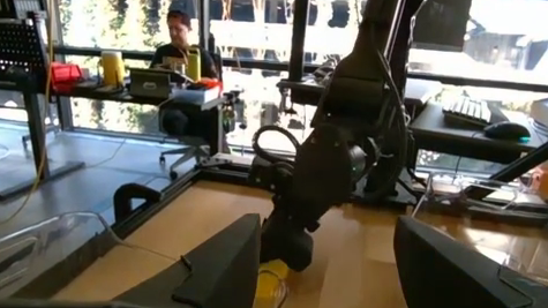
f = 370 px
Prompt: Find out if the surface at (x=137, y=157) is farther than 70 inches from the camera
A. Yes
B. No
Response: A

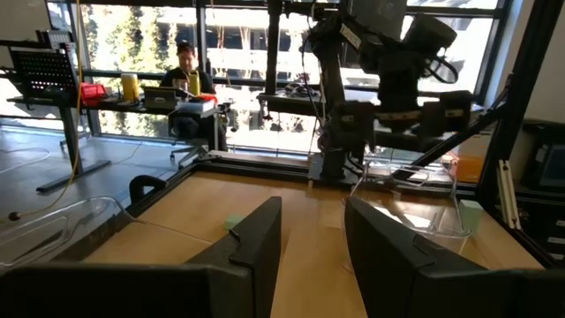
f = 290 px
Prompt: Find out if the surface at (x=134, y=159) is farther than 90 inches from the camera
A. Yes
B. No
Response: A

